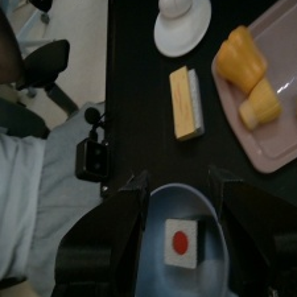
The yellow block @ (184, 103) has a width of 3.9 cm.
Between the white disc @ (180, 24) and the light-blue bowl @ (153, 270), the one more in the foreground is the light-blue bowl.
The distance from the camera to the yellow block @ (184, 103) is 29.0 cm.
